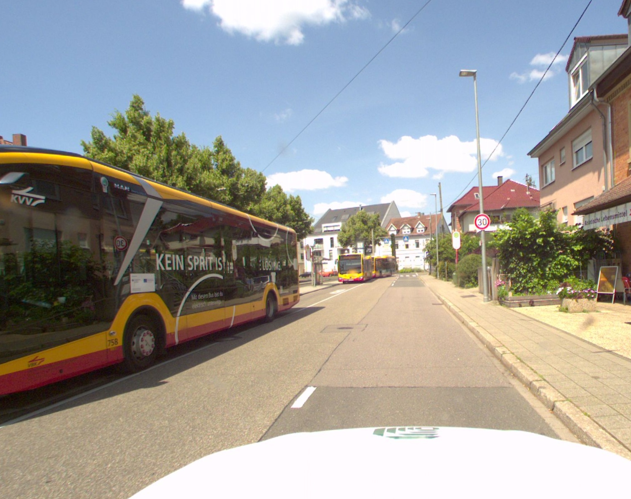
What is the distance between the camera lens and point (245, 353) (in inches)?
326

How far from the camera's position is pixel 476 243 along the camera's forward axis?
39.0m

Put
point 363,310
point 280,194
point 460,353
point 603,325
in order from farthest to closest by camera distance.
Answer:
point 280,194
point 363,310
point 603,325
point 460,353

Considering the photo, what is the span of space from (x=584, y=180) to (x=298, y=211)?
47.1 m

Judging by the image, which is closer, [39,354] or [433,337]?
[39,354]

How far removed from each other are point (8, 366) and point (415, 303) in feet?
47.8

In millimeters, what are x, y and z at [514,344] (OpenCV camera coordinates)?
(3648, 1720, 6840)

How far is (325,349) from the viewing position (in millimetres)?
8124

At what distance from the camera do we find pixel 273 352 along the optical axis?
27.0 feet

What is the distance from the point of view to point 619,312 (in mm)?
9342

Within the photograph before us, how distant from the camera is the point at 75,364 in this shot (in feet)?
19.7

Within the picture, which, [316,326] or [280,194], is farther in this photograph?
[280,194]

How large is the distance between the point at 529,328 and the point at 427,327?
107 inches

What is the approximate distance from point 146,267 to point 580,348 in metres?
9.62

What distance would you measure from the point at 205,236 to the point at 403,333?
16.5 ft

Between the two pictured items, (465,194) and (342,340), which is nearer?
(342,340)

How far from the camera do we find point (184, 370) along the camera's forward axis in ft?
23.5

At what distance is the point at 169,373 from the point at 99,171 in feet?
10.4

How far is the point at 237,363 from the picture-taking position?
292 inches

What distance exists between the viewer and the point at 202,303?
29.6ft

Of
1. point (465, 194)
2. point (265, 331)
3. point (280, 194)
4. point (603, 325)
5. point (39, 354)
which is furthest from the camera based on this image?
point (280, 194)

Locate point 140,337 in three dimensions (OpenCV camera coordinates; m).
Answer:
(-2.76, 1.44, 7.31)

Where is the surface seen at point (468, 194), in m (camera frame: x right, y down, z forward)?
(19.64, -7.05, 49.86)
